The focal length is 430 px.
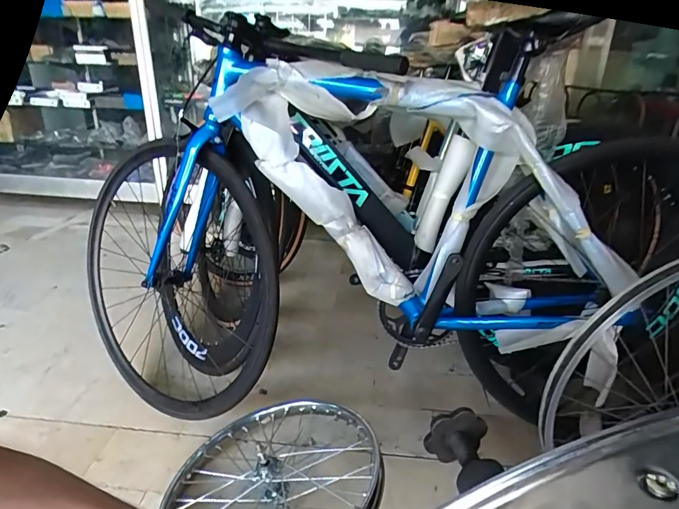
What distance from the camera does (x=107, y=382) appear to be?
114.1cm

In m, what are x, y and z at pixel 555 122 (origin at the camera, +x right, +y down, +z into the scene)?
(0.457, -0.280, 0.912)

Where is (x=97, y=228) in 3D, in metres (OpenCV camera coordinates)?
(-0.639, -0.068, 1.138)

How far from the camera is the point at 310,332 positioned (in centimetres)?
137.0

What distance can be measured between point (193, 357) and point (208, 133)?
24.95 inches

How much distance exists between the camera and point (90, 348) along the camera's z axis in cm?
126.0

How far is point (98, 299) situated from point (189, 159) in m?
0.565

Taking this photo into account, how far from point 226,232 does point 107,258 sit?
0.316 meters

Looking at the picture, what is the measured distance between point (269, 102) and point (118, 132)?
6.208 ft

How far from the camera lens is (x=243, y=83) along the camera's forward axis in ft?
2.863

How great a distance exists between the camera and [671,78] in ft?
6.258

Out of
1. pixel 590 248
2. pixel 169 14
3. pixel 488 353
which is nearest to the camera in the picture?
pixel 590 248

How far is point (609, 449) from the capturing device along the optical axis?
0.157 meters

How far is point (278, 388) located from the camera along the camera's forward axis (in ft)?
3.905

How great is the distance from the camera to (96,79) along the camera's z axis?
2434 mm

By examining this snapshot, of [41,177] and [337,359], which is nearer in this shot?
[337,359]

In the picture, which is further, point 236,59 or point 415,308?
point 415,308

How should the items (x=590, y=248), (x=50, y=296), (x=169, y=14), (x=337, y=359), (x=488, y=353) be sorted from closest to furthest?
1. (x=590, y=248)
2. (x=488, y=353)
3. (x=337, y=359)
4. (x=50, y=296)
5. (x=169, y=14)

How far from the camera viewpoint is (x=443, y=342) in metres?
1.008

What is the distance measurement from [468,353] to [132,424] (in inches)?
31.77

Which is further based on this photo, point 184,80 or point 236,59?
point 184,80

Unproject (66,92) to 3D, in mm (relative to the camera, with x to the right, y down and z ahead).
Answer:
(-1451, -863, 2286)

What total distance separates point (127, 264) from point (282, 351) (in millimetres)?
502
